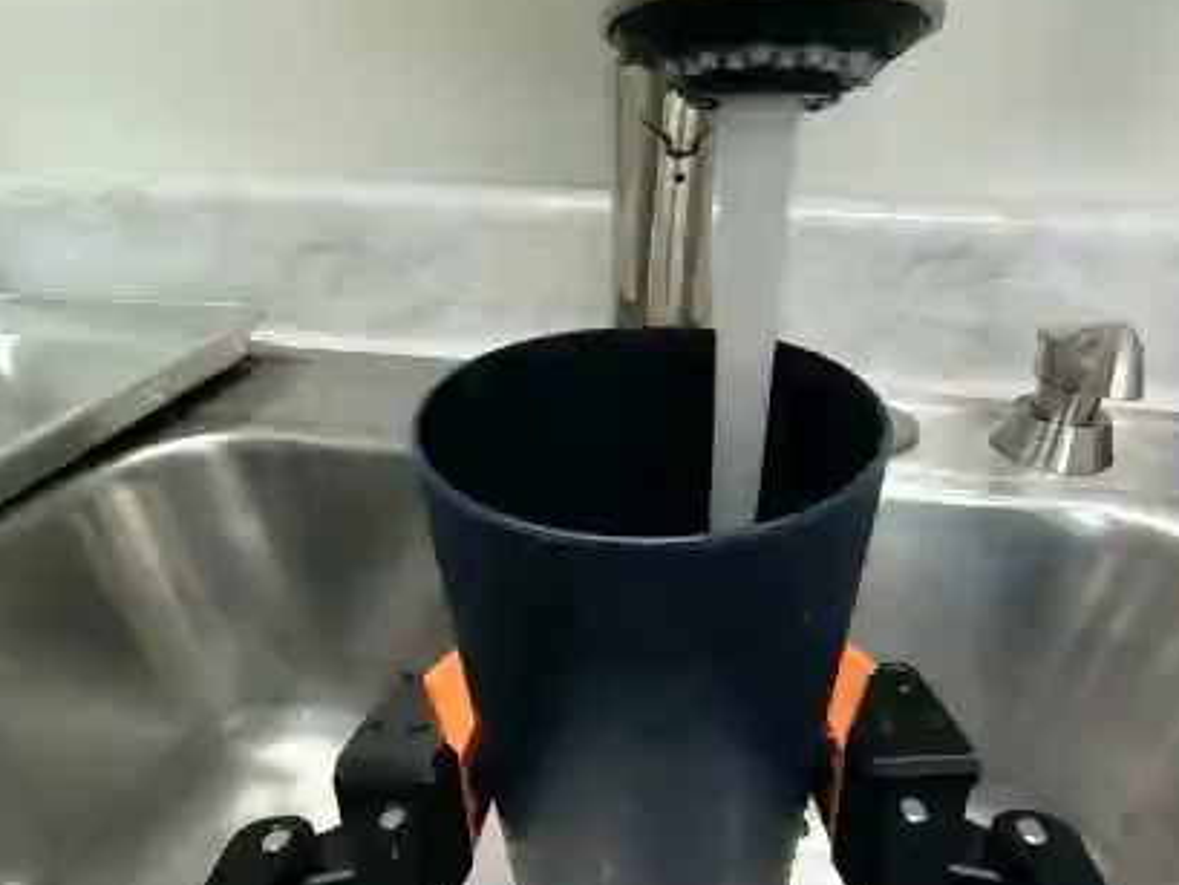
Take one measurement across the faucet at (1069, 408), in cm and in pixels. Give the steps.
Physical size ≈ 7.1 cm
Edge pixels: (1042, 468), (1108, 324)
Size in pixels = √((1108 − 1042)² + (468 − 324)²) = 158 px
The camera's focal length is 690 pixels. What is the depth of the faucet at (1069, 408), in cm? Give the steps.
Distance from the camera = focal length × physical size ÷ size in pixels = 690 × 7.1 ÷ 158 = 31.0 cm
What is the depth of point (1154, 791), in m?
0.308
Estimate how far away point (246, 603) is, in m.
0.385
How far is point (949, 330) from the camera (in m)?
0.392
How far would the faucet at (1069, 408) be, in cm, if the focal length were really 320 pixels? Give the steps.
Distance from the camera = focal length × physical size ÷ size in pixels = 320 × 7.1 ÷ 158 = 14.4 cm
